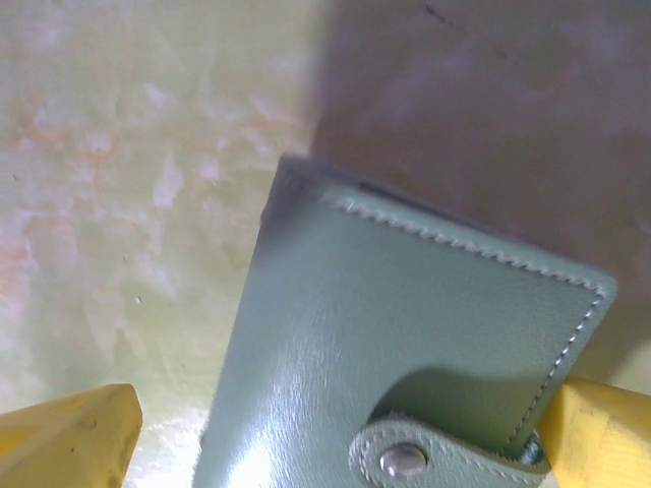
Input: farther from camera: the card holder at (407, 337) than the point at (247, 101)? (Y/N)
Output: N
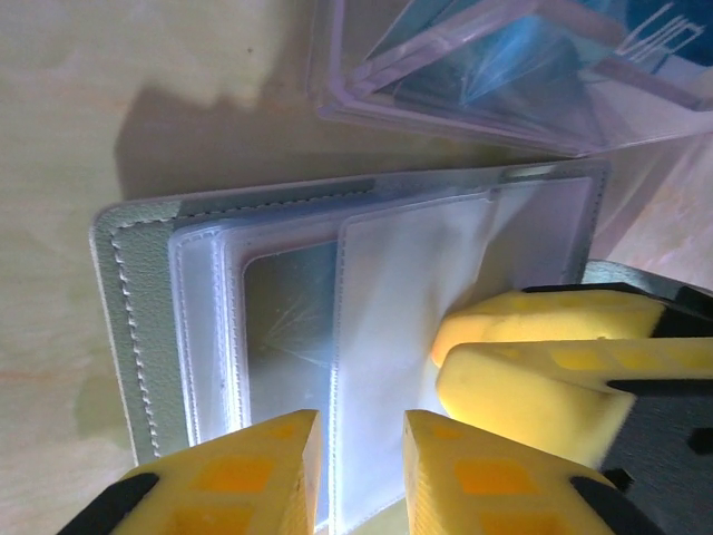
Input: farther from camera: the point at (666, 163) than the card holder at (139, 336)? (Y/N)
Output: Y
